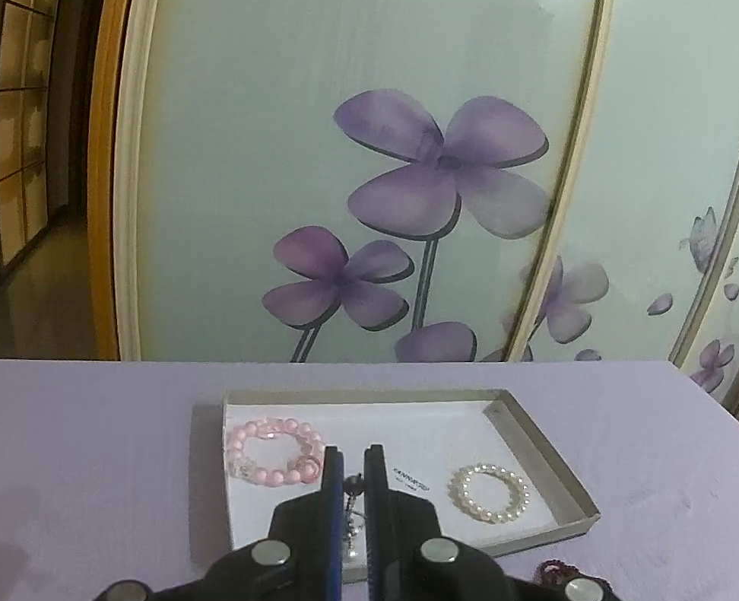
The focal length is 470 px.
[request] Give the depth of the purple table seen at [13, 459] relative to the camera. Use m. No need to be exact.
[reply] Around 0.29 m
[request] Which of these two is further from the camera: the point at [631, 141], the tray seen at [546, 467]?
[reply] The point at [631, 141]
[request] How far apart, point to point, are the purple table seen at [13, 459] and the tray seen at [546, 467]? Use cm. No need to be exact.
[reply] Around 48 cm
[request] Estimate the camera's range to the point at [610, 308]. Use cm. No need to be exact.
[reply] Around 117 cm
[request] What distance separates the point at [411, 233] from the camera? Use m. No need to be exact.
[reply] Around 0.85 m
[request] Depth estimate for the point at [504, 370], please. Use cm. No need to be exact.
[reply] Around 59 cm
